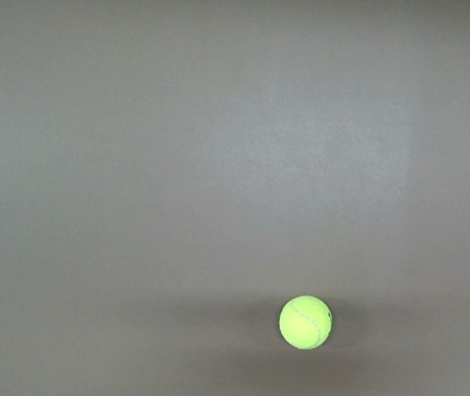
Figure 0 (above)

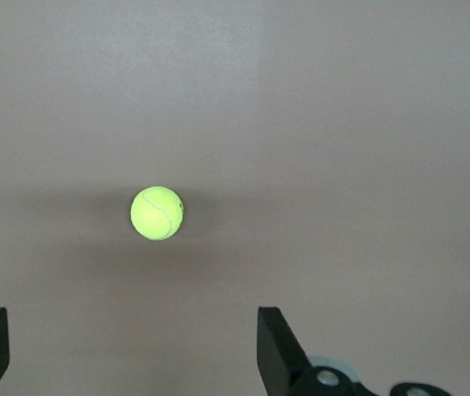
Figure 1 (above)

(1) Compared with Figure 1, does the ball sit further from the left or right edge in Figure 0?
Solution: Left
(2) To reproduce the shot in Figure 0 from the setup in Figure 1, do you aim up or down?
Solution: Up
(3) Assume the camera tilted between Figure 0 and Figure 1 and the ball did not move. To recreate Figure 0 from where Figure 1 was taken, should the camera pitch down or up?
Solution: Up
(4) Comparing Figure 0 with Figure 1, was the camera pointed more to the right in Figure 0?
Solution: No
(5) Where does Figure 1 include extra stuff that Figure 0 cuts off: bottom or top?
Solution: Bottom
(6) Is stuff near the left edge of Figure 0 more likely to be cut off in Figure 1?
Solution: Yes
